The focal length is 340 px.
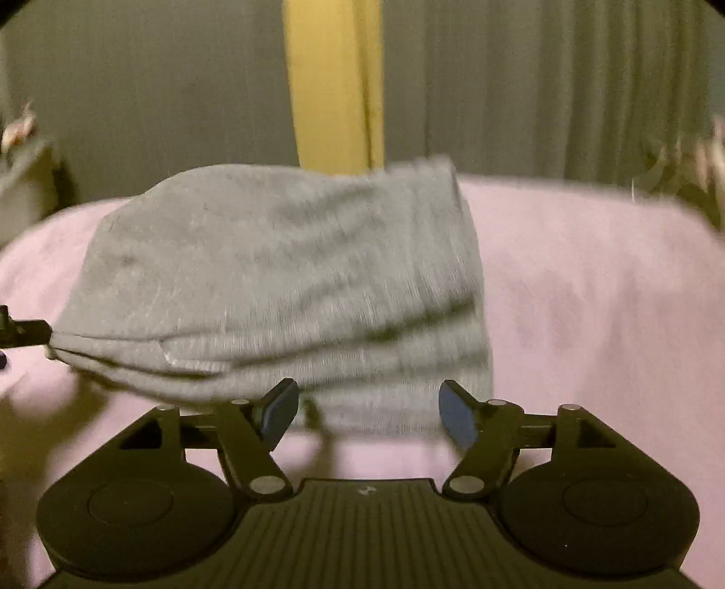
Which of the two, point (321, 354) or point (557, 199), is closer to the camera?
point (321, 354)

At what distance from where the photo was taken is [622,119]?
0.887 metres

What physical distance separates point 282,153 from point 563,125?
100.6cm

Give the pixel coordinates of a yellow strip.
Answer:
(333, 81)

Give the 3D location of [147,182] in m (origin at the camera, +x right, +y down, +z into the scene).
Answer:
(-0.897, -0.506, 1.062)

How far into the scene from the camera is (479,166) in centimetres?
106.3

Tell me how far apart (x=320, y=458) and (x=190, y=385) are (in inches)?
3.34

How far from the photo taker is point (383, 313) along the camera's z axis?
173mm

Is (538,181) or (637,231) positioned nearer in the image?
(637,231)

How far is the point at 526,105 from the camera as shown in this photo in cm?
90.4

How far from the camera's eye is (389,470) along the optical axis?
16.2cm

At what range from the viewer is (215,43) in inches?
29.59

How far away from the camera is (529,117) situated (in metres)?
0.931

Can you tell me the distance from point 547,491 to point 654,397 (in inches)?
8.56

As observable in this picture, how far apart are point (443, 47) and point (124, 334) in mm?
1101

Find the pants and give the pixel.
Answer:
(281, 281)

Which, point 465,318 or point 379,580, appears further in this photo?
point 465,318

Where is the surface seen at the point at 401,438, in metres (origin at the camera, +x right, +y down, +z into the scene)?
(0.016, 0.070, 0.172)

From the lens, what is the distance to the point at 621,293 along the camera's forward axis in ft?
0.854
